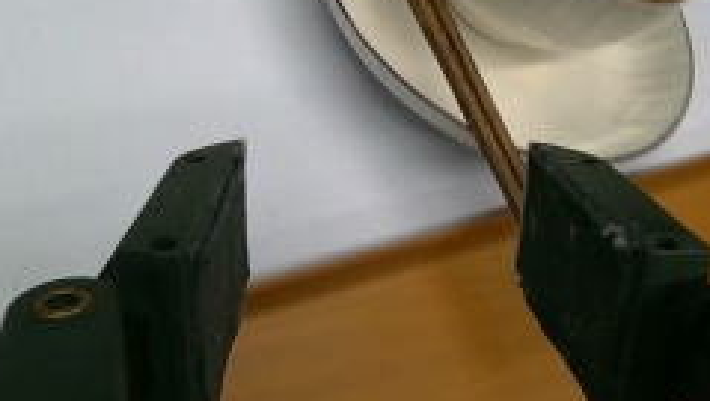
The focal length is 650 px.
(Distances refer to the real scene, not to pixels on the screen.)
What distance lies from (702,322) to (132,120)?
0.18 metres

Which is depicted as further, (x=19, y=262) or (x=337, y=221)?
(x=337, y=221)

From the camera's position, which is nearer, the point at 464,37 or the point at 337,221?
the point at 337,221

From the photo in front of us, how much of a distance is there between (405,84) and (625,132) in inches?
4.06

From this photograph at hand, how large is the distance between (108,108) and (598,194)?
0.17m

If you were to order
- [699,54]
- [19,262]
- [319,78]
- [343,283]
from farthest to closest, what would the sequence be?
1. [699,54]
2. [319,78]
3. [343,283]
4. [19,262]

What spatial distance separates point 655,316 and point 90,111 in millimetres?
179

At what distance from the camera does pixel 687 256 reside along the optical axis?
0.08 metres

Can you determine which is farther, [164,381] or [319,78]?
[319,78]

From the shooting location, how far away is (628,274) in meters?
0.08

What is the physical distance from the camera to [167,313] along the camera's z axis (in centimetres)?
7.6

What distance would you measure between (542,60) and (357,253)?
129 millimetres

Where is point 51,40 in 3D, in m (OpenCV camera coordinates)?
(-0.100, -0.053, 0.210)

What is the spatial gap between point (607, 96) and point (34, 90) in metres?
0.23

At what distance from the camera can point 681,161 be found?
0.30 m

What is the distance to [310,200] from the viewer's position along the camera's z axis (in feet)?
0.72

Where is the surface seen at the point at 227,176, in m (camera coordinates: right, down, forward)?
(-0.019, -0.004, 0.095)

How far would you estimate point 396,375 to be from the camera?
7.83 inches

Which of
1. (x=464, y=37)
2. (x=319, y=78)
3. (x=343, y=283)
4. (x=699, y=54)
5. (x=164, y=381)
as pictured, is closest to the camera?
(x=164, y=381)

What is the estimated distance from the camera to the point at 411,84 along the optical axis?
220 mm

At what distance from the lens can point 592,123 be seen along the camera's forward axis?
0.27 meters

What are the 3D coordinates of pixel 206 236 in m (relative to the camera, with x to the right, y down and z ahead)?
(-0.019, 0.004, 0.081)

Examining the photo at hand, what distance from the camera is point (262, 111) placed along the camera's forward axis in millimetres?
229
